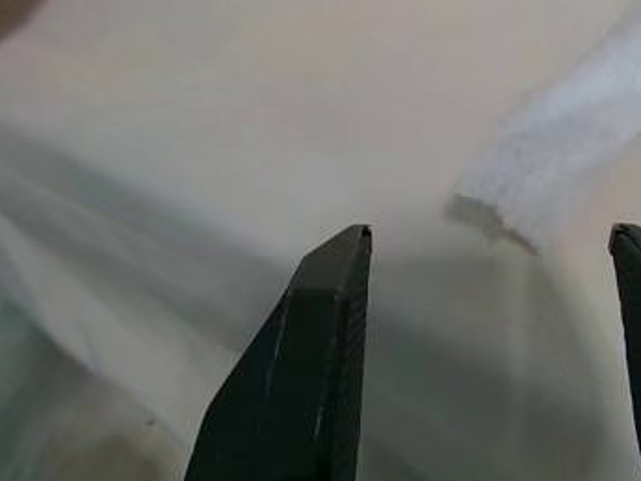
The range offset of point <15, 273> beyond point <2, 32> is 102 mm.
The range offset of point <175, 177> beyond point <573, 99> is 35 mm.
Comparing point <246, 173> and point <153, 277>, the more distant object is point <153, 277>.
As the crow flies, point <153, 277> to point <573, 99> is 157 mm.
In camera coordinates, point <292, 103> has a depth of 214 mm.
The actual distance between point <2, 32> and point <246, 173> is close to 102 mm.
